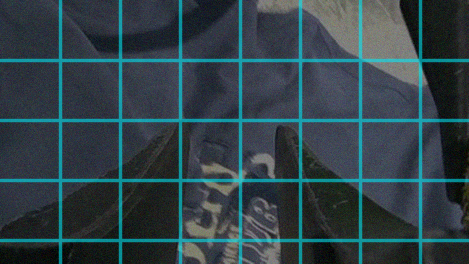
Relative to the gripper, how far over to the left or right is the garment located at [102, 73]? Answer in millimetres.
Left by 75 millimeters.

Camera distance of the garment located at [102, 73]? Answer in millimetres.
268 millimeters.

